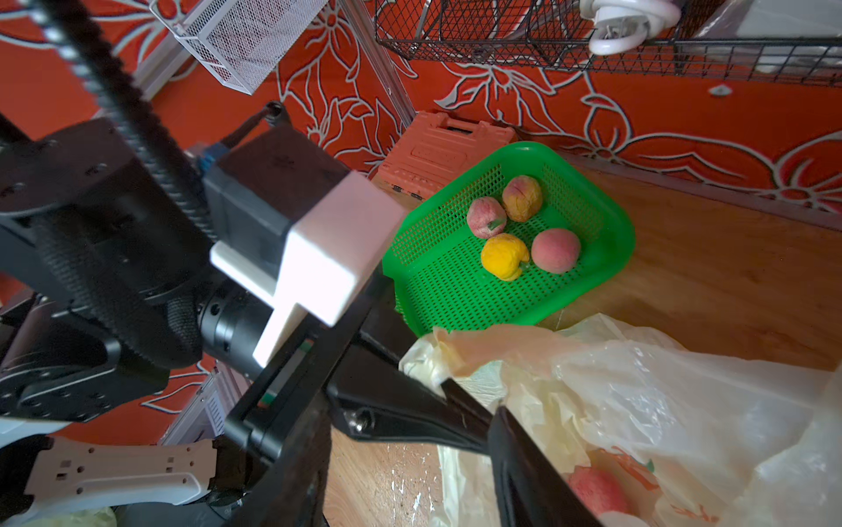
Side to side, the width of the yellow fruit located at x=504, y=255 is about 6.1 centimeters.
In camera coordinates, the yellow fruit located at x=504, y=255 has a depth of 45.1 centimeters.
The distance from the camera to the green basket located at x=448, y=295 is 53.7 centimeters.
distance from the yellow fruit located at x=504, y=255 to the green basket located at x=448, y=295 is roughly 13.2 centimeters
